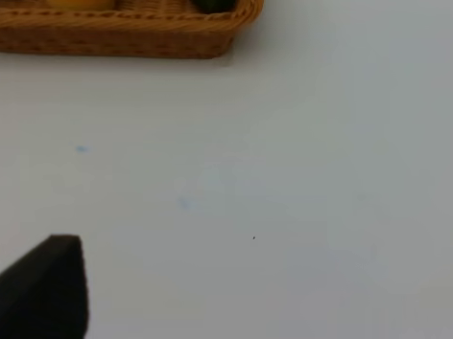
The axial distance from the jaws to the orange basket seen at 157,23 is 0.38 meters.
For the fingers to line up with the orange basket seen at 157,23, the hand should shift 0.09 meters to the left.
